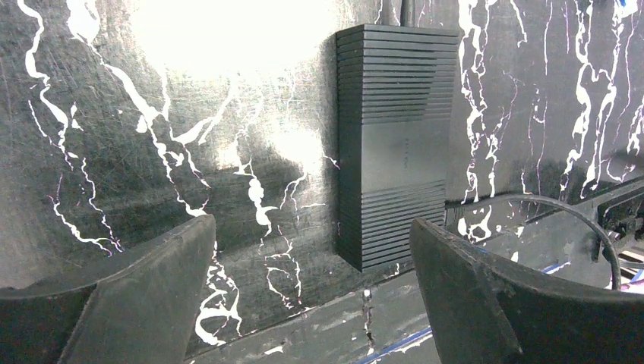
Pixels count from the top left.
Please find the distance between the black ribbed switch at pixel (396, 60) and the gripper's fingertips. (in mm) 99
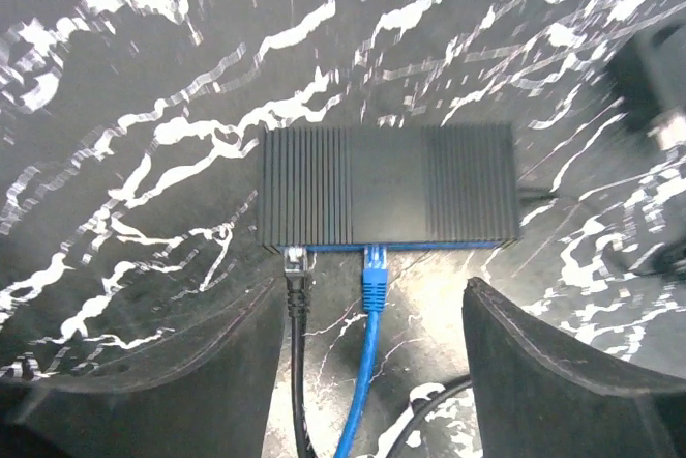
Please find the distance between the black adapter at pixel (651, 73) and the gripper's fingertips. (in mm) 212
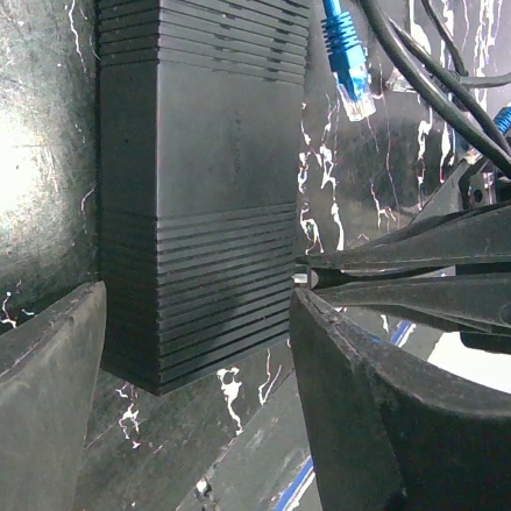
Please find the distance between the blue connector at pixel (347, 56) and the gripper's fingertips. (in mm) 123
